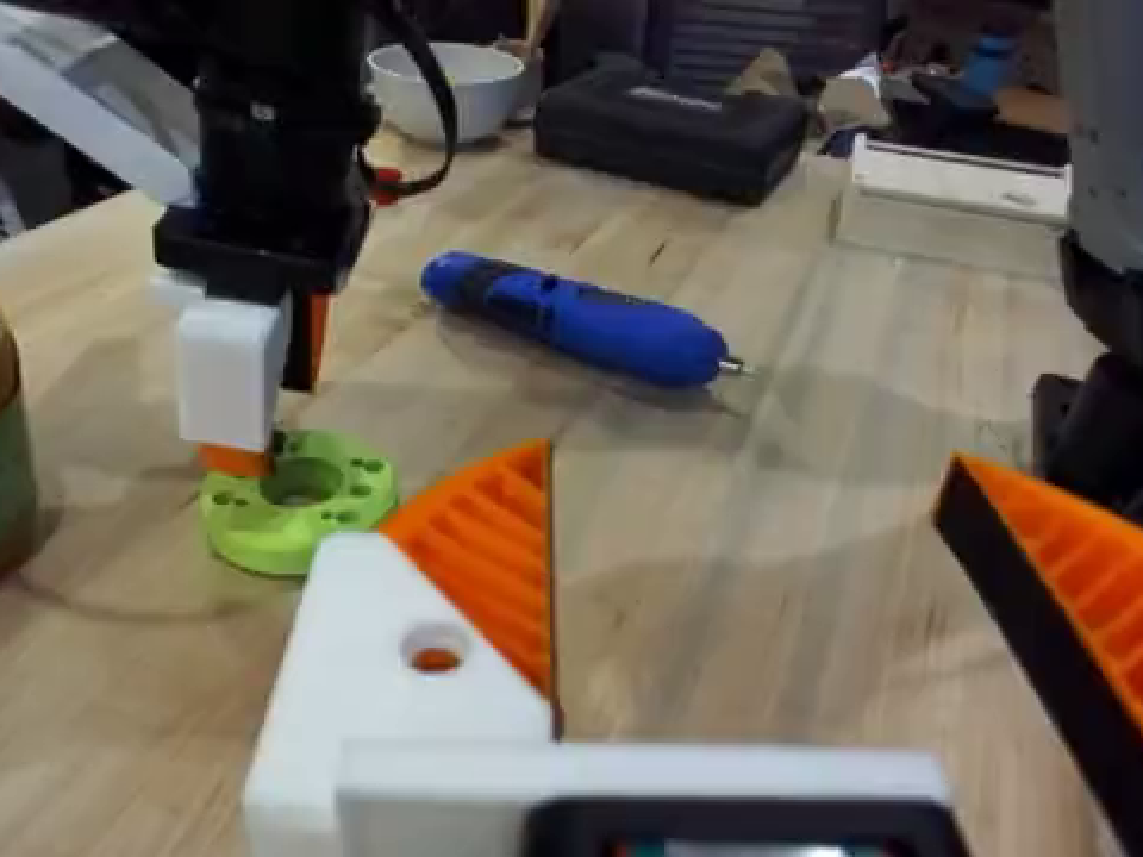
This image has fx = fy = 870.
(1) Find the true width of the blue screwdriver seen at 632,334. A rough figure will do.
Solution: The blue screwdriver seen at 632,334: about 45 mm.
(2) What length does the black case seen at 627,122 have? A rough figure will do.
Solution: 248 mm end to end.
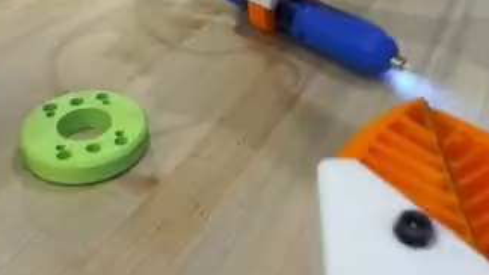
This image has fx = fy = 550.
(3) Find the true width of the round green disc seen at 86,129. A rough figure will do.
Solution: The round green disc seen at 86,129: about 85 mm.
